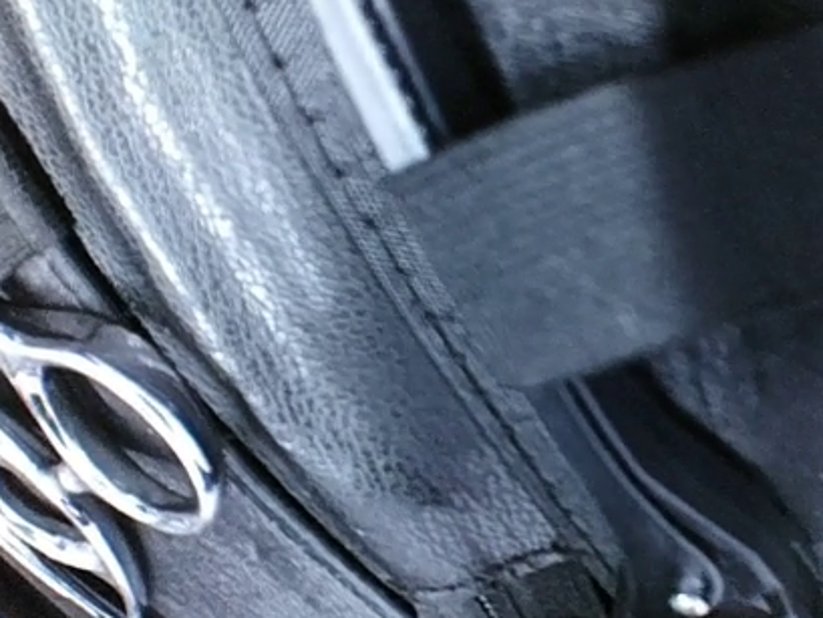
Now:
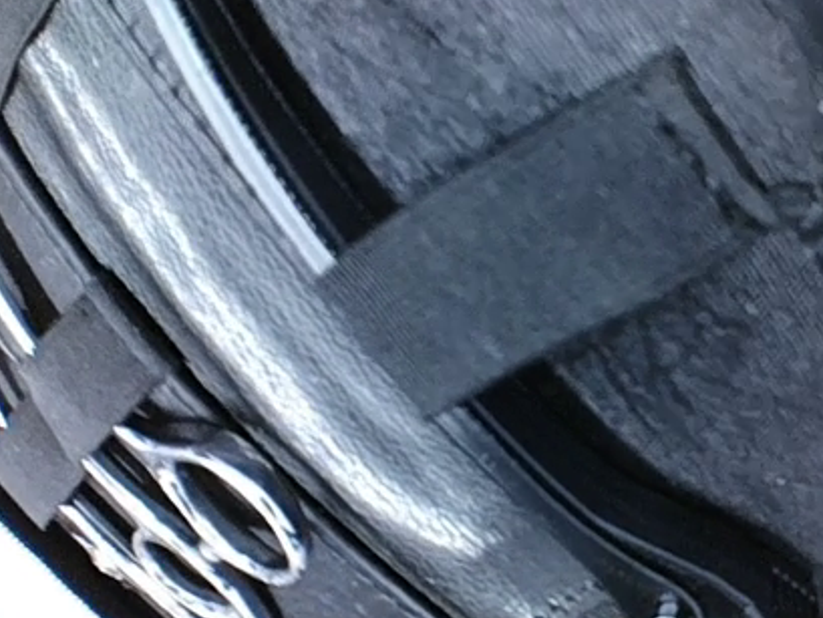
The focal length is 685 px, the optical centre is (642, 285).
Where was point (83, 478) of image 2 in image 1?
out of view
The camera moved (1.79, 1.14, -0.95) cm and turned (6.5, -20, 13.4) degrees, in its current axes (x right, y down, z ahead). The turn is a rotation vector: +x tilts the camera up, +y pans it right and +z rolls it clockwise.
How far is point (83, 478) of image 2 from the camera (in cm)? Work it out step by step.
In image 1: out of view, so can't triangulate
Estimated depth: about 9.3 cm
